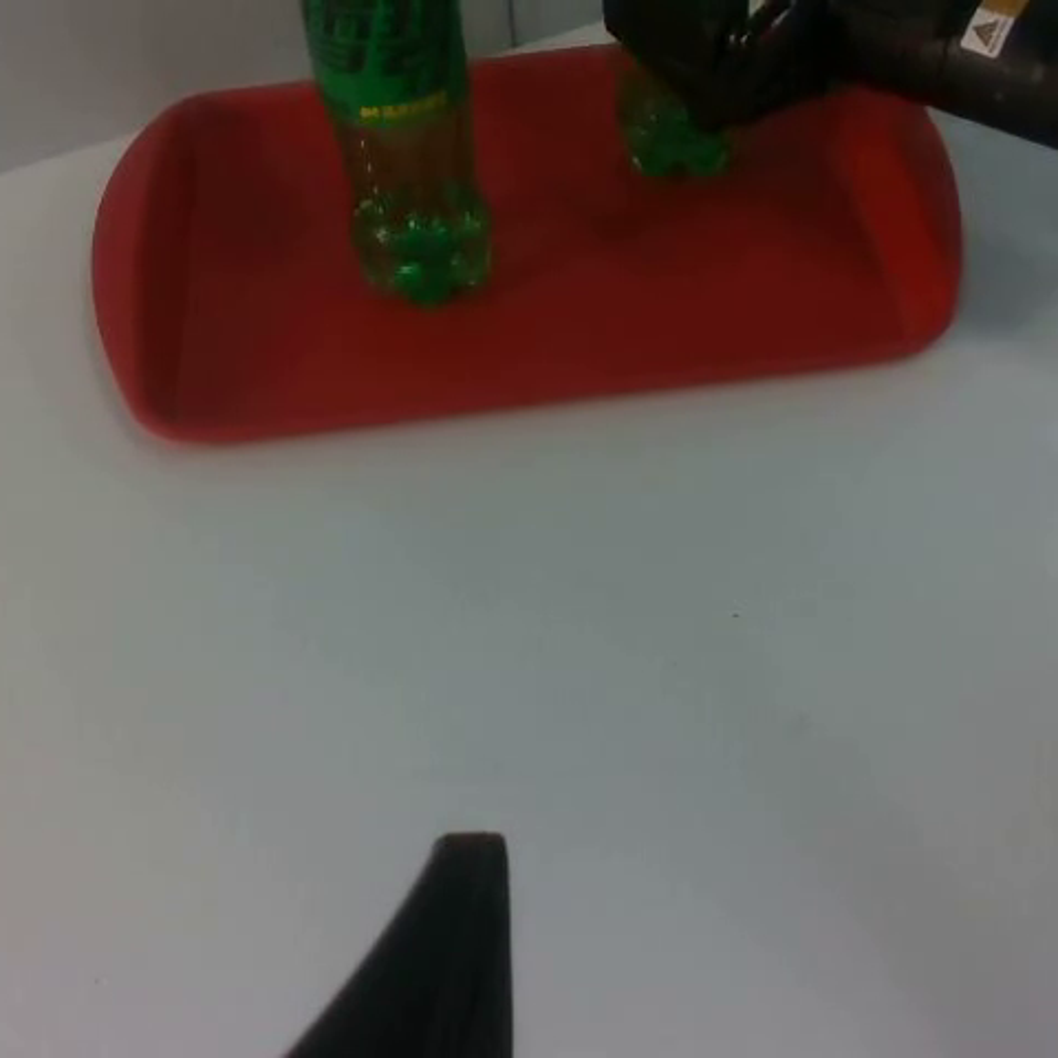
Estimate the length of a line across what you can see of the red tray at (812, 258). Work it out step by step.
Physical size ≈ 38.2 cm
Opposite edges: (93, 284), (950, 178)
Apparent size = √((950 − 93)² + (284 − 178)²) = 864 px
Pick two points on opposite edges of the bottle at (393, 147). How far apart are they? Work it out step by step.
Physical size ≈ 5.4 cm
Opposite edges: (343, 155), (472, 137)
Apparent size = √((472 − 343)² + (155 − 137)²) = 130 px
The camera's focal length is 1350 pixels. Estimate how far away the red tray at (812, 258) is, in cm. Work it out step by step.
Depth = focal length × physical size / apparent size = 1350 × 38.2 / 864 = 59.7 cm
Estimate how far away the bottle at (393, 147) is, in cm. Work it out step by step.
Depth = focal length × physical size / apparent size = 1350 × 5.4 / 130 = 56.1 cm
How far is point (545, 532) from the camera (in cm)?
52.7
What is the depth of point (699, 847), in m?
0.437
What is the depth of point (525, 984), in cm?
41.2
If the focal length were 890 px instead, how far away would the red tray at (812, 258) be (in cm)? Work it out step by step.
Depth = focal length × physical size / apparent size = 890 × 38.2 / 864 = 39.3 cm
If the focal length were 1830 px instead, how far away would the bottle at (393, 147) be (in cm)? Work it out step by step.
Depth = focal length × physical size / apparent size = 1830 × 5.4 / 130 = 76.0 cm
